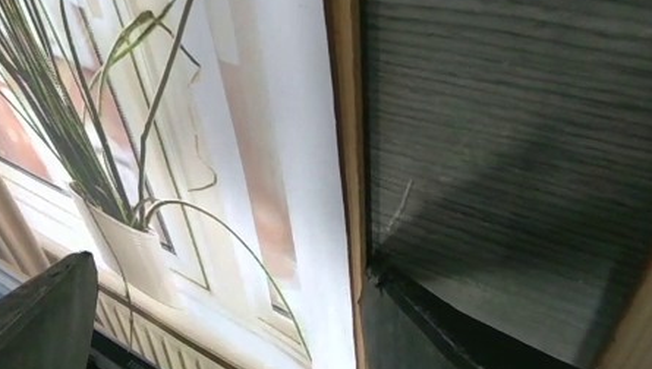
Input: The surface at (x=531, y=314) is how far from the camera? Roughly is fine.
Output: 0.13 m
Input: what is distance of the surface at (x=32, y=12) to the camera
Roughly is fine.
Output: 0.16 m
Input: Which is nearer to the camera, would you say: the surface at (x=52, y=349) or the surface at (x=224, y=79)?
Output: The surface at (x=52, y=349)
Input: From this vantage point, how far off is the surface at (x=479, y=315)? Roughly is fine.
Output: 0.14 m
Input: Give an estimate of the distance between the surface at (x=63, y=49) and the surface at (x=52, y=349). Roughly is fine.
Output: 0.09 m
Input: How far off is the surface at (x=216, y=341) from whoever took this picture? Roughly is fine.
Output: 0.23 m
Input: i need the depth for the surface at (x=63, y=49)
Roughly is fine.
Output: 0.16 m
